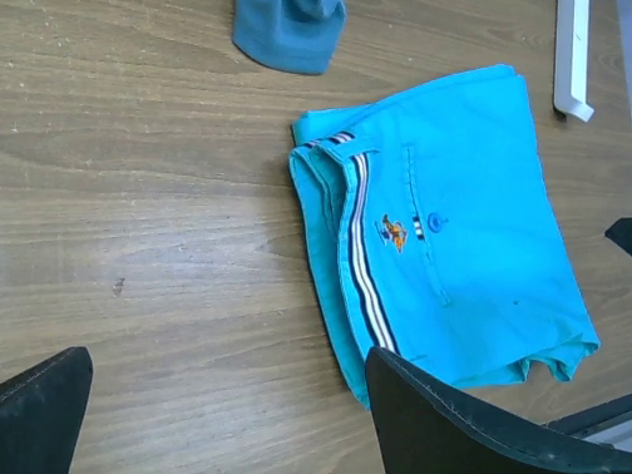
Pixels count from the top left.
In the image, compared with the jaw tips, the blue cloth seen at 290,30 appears higher.
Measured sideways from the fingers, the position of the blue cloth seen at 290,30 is 0.04 metres right.
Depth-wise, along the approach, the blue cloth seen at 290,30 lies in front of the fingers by 0.28 metres.
